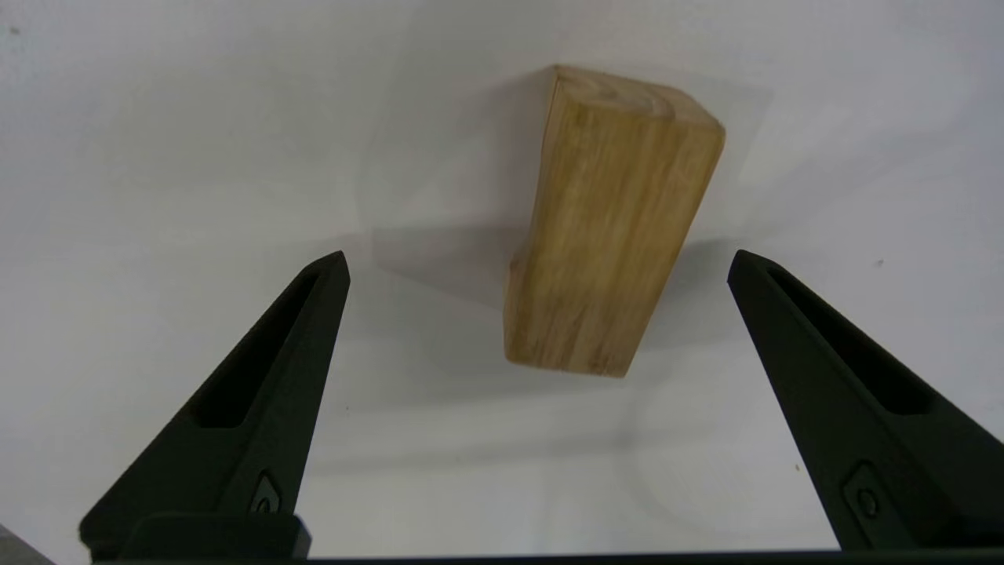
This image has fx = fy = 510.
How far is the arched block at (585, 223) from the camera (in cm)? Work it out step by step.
Actual size ~ 3.0 cm
Endpoints: (532, 212), (682, 244)
Size in the image = sqrt((682 - 532)**2 + (244 - 212)**2) = 153 px
Distance = focal length * actual size / size in the image = 510 * 3.0 / 153 = 10.0 cm
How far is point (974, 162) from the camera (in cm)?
12.1
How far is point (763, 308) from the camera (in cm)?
10.8
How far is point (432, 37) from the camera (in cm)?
10.7
